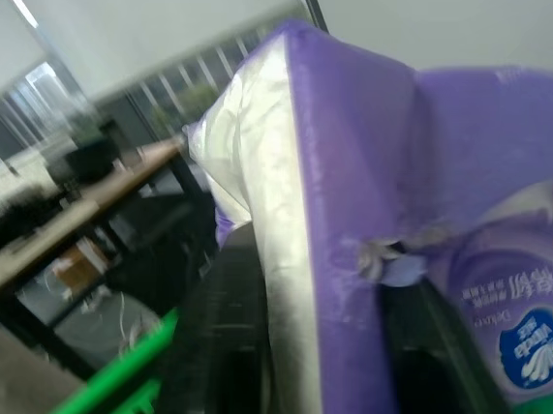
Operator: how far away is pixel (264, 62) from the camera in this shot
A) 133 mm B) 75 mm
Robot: B
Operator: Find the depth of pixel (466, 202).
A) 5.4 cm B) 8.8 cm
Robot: B
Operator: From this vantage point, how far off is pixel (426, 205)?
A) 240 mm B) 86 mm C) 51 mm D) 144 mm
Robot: B
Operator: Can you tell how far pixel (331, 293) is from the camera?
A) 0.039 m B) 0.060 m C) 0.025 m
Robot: B
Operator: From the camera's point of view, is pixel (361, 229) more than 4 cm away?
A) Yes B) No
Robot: A
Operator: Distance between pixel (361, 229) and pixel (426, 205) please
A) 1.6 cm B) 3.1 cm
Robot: B
